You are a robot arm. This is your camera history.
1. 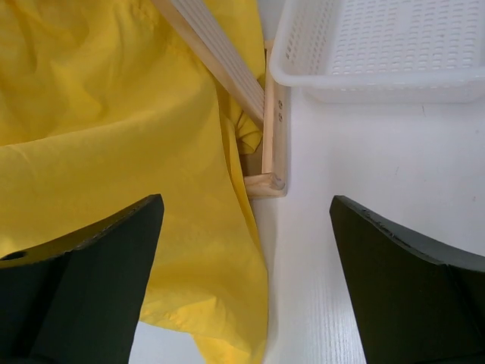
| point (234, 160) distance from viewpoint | 36.5 cm |
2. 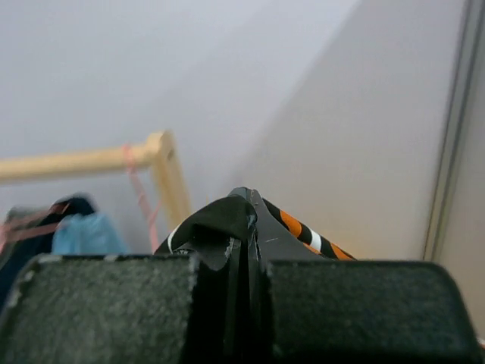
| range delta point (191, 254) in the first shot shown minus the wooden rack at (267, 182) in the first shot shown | -10.1 cm |
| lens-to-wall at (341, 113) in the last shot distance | 59.6 cm |
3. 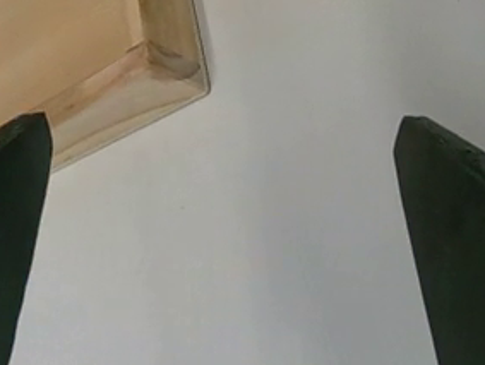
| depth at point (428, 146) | 12.6 cm |
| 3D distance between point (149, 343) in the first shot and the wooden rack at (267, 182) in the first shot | 29.5 cm |
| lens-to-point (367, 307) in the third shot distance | 31.9 cm |
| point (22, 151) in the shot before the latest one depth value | 65.8 cm |
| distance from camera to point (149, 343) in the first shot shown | 42.4 cm |
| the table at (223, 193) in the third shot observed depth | 37.1 cm |
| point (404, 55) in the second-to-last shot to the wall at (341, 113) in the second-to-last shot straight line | 15.2 cm |
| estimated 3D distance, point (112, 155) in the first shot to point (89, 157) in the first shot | 1.8 cm |
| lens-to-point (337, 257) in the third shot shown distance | 33.1 cm |
